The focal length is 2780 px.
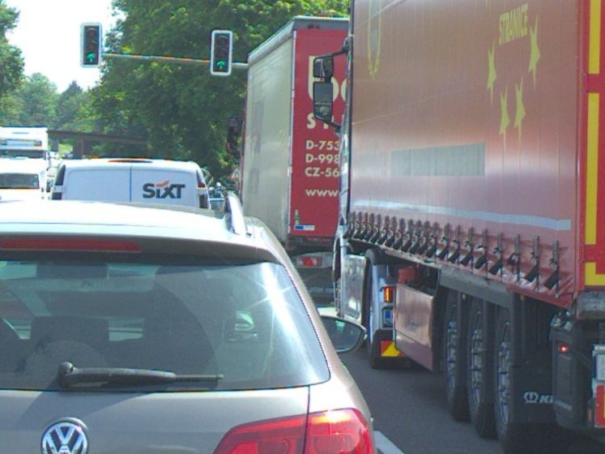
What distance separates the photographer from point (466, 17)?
754 inches

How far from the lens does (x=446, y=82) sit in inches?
801

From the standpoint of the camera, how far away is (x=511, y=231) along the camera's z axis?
53.8 ft

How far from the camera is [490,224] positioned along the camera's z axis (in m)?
17.6

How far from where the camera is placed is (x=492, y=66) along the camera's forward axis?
17.3 m

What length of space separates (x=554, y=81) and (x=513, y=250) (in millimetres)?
1658

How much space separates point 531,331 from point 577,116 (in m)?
2.65

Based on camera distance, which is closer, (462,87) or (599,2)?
(599,2)

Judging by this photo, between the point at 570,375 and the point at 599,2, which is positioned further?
the point at 570,375

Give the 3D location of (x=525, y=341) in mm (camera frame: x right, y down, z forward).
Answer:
(1301, 664, 16298)

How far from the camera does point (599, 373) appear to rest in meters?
13.3

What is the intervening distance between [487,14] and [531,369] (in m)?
2.68

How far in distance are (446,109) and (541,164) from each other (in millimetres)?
5208

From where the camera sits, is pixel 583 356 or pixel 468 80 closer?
pixel 583 356

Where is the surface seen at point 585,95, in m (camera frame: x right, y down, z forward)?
(1.35, -0.63, 13.37)

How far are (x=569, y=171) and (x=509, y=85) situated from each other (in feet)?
8.54

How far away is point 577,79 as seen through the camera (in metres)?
13.9

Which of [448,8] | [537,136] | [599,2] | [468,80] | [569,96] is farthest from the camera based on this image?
[448,8]

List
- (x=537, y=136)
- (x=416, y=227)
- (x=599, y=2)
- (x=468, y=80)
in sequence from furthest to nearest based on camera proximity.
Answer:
(x=416, y=227), (x=468, y=80), (x=537, y=136), (x=599, y=2)

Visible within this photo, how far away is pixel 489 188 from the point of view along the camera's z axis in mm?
17588

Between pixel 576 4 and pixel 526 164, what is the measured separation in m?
2.00

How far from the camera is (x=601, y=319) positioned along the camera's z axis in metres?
13.1

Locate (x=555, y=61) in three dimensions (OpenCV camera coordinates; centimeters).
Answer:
(133, -87, 1470)
